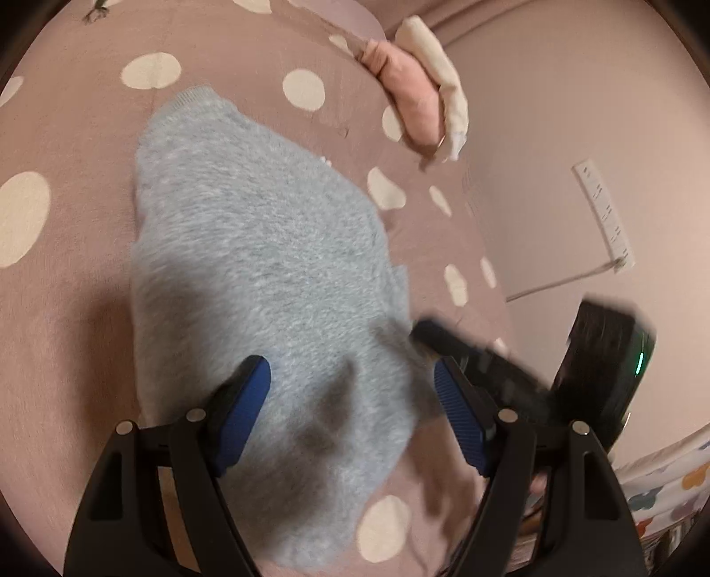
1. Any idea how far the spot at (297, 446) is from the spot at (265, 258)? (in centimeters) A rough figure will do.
Roughly 10 cm in a straight line.
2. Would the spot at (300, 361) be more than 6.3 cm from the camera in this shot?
yes
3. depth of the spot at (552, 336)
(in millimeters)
That's 823 mm.
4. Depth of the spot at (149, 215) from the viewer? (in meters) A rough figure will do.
Estimated at 0.09 m.
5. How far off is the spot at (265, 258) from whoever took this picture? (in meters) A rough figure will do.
0.13 m or so.
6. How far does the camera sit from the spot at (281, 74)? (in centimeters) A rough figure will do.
Roughly 25 cm.
